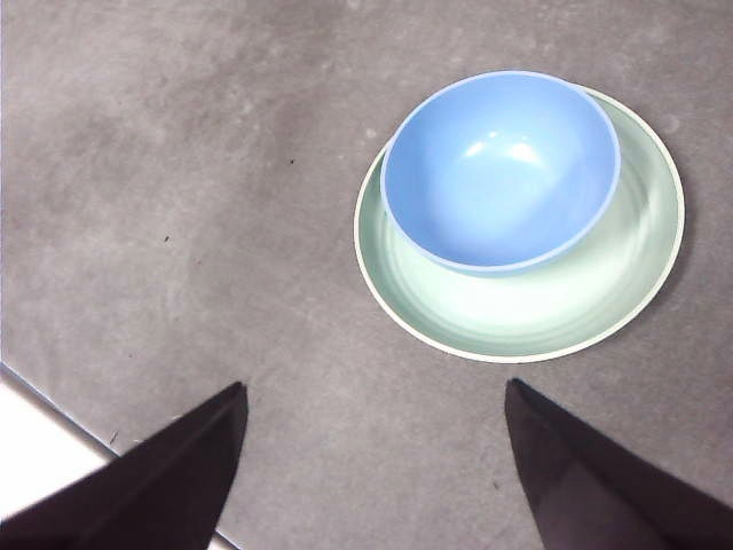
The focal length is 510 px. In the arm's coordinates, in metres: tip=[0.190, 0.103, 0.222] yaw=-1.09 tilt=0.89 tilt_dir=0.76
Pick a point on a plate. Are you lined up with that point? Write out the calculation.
Plate: pixel (549, 303)
Going straight down, the gripper lands at: (488, 480)
Gap right in the image ≈ 0.046 m
Gap up in the image ≈ 0.100 m
Image right, in the arm's axes = (cos(yaw), sin(yaw)) = (cos(-1.09), sin(-1.09)) = (0.462, -0.887)
Image up, in the arm's axes = (-sin(yaw), cos(yaw)) = (0.887, 0.462)
Move = gap right · image right + gap up · image up = 0.046 · (0.462, -0.887) + 0.100 · (0.887, 0.462) = (0.110, 0.005) m
Target = tip + move = (0.190, 0.103) + (0.110, 0.005) = (0.300, 0.108) m
Distance to move = √(0.110² + 0.005²) = 0.110 m
Lined up (within 0.02 m)? 0.110 ≥ 0.02, so no
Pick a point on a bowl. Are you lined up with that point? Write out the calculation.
Bowl: pixel (499, 172)
Going straight down, the gripper lands at: (488, 480)
Gap right in the image ≈ 0.028 m
Gap up in the image ≈ 0.200 m
Image right, in the arm's axes = (cos(yaw), sin(yaw)) = (cos(-1.09), sin(-1.09)) = (0.462, -0.887)
Image up, in the arm's axes = (-sin(yaw), cos(yaw)) = (0.887, 0.462)
Move = gap right · image right + gap up · image up = 0.028 · (0.462, -0.887) + 0.200 · (0.887, 0.462) = (0.190, 0.068) m
Target = tip + move = (0.190, 0.103) + (0.190, 0.068) = (0.380, 0.171) m
Distance to move = √(0.190² + 0.068²) = 0.202 m
Lined up (within 0.02 m)? 0.202 ≥ 0.02, so no
